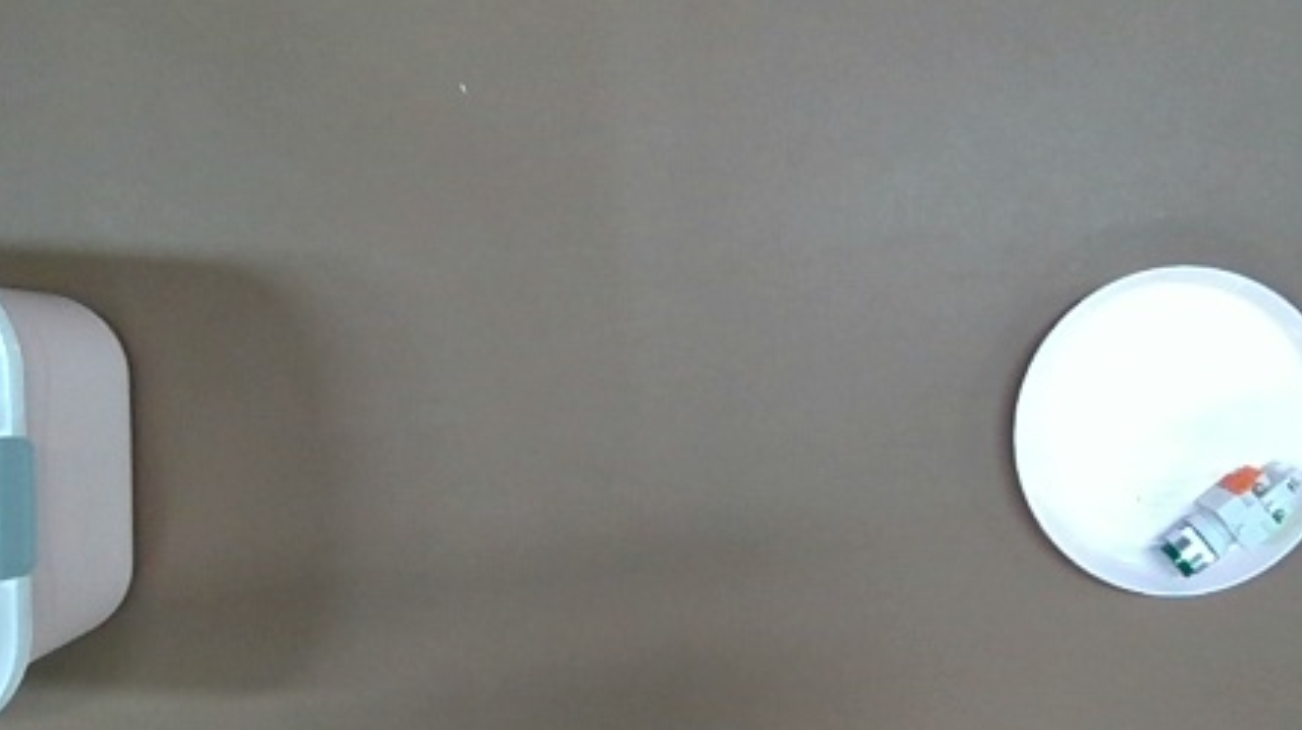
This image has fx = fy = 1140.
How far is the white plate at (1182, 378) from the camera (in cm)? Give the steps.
True span ≈ 18.3 cm
Edge pixels: (1179, 269), (1179, 596)
Span in pixels = 596 - 269 = 327 px
Distance from the camera = focal length × true span / span in pixels = 1140 × 18.3 / 327 = 63.8 cm
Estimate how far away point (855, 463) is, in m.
0.66
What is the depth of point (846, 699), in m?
0.67
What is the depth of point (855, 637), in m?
0.67
